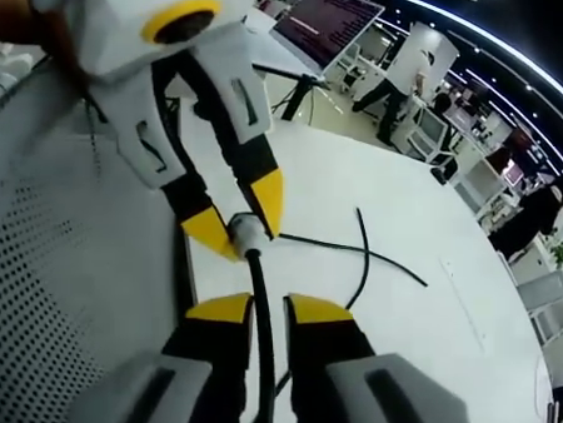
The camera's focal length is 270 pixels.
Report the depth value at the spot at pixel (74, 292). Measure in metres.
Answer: 0.204 m.
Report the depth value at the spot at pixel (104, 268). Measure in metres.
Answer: 0.240 m.
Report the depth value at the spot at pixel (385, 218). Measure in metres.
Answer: 0.581 m.
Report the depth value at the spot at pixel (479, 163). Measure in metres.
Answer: 2.132 m.
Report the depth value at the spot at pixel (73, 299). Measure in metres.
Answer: 0.198 m.
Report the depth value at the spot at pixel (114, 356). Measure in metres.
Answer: 0.190 m.
